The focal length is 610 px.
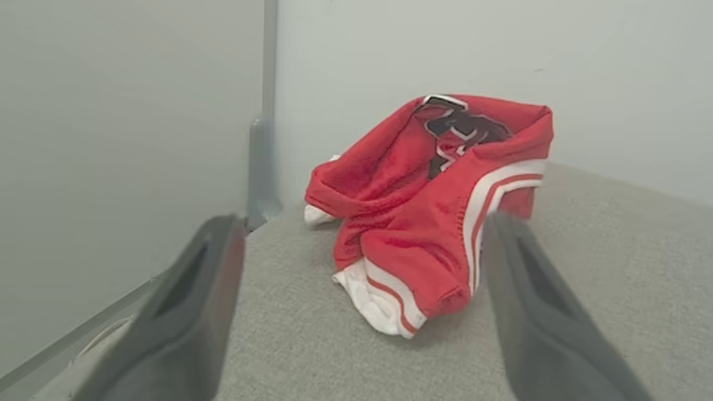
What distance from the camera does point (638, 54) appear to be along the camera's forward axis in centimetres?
64.7

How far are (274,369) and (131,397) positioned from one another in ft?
0.810

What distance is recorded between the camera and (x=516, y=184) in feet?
1.160

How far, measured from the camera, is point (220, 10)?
2.568 ft

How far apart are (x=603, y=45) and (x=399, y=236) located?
1.509ft

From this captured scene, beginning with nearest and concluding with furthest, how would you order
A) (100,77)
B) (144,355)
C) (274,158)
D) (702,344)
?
(144,355)
(702,344)
(100,77)
(274,158)

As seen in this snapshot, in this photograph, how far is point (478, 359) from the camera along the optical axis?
1.015ft

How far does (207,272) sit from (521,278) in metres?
0.046

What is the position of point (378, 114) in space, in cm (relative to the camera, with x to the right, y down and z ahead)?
(3.0, -12.3, 85.1)

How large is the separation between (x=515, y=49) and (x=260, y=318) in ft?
1.684

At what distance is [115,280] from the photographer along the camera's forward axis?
781 millimetres

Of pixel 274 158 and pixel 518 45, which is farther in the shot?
pixel 274 158

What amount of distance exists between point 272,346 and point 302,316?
2.7 cm

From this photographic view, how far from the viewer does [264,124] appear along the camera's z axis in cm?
94.3

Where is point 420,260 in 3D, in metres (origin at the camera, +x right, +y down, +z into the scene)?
(0.033, 0.032, 0.317)

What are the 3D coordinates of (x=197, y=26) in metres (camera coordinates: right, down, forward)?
(-0.200, -0.219, 0.762)

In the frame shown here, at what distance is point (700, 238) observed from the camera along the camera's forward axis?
43.0cm

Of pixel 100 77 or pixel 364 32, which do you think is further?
pixel 364 32

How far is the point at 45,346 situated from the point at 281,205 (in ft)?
1.382

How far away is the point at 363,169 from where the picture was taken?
1.185ft

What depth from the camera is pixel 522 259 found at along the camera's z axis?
0.296 feet

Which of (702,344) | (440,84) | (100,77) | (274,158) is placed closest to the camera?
(702,344)

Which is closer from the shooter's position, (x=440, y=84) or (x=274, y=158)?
(x=440, y=84)
